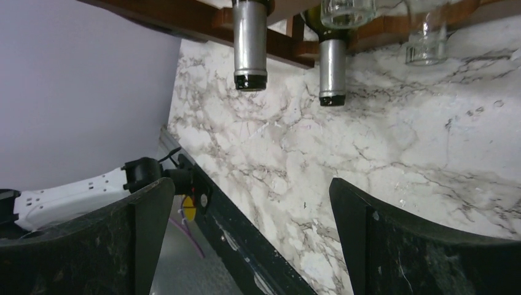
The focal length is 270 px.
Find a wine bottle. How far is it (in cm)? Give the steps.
Pixel: (244, 50)
Endpoints: (234, 45), (265, 45)
Apparent size = 265 − 234 = 31 px
Real size ≈ 2.6 cm
Depth = focal length × real size ÷ apparent size = 270 × 2.6 ÷ 31 = 22.6 cm
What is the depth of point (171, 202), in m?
0.14
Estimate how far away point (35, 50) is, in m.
0.61
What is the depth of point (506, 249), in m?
0.04
